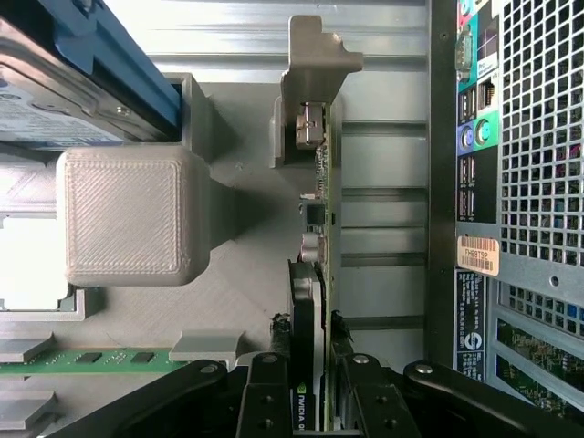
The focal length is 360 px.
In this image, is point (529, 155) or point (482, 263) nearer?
point (529, 155)

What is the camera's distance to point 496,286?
0.20 meters

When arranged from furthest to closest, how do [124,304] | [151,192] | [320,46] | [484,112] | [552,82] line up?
[124,304] > [484,112] > [552,82] > [320,46] > [151,192]

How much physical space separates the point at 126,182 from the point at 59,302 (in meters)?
0.16

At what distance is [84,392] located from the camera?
0.686 feet

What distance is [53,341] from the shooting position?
0.676ft

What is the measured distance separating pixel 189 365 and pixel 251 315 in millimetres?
113

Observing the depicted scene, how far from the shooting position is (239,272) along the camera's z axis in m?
0.21

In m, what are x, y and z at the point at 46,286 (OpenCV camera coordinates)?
(-0.131, 0.034, 0.190)

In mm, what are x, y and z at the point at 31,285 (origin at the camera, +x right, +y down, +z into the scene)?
(-139, 33, 190)

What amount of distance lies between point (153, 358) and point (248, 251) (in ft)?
0.26

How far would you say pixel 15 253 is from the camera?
0.618 feet

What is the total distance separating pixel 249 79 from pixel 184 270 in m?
0.17

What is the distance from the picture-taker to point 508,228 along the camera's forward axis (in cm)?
15.8

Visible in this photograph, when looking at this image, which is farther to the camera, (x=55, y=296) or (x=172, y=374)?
(x=55, y=296)

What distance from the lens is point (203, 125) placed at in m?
0.19

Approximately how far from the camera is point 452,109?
7.90 inches

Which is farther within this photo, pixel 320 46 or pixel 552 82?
pixel 552 82

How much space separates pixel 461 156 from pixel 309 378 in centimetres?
14.3

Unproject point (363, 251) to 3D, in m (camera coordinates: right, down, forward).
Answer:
(0.044, 0.017, 0.219)

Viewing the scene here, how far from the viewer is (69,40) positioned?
0.08 metres

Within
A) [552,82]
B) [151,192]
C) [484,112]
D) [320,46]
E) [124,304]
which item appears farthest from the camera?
[124,304]

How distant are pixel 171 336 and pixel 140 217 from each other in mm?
160
